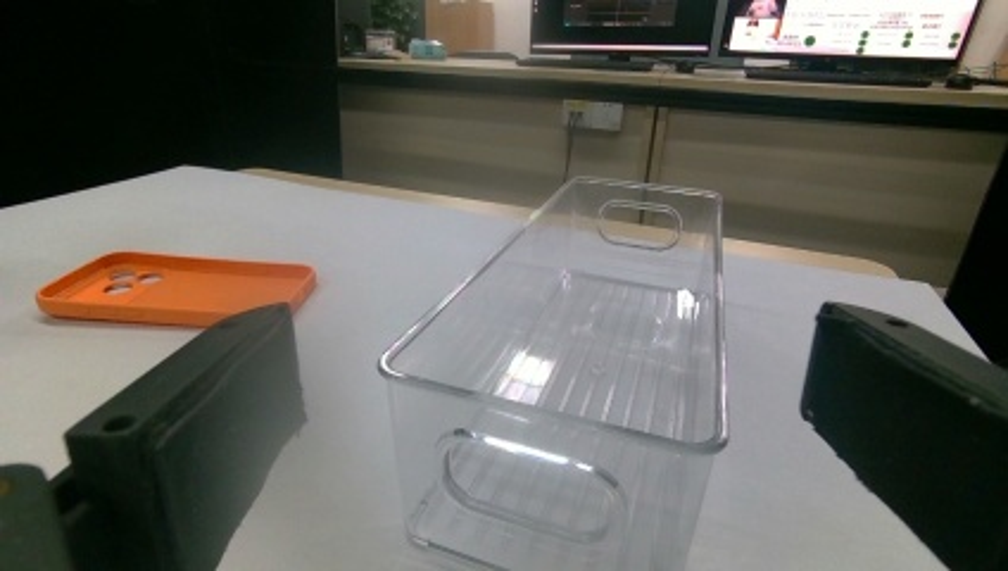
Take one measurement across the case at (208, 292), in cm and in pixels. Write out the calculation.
Physical span ≈ 16.0 cm
Opposite edges: (51, 283), (305, 298)
Span in the image = sqrt((305 - 51)^2 + (298 - 283)^2) = 254 px
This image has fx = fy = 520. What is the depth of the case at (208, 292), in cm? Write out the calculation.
Depth = focal length * physical span / span in the image = 520 * 16.0 / 254 = 32.8 cm
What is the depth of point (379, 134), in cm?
173.8
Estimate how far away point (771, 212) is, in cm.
143.5
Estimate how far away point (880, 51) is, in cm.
141.7
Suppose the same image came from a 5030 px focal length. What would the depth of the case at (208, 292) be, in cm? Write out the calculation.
Depth = focal length * physical span / span in the image = 5030 * 16.0 / 254 = 316.9 cm
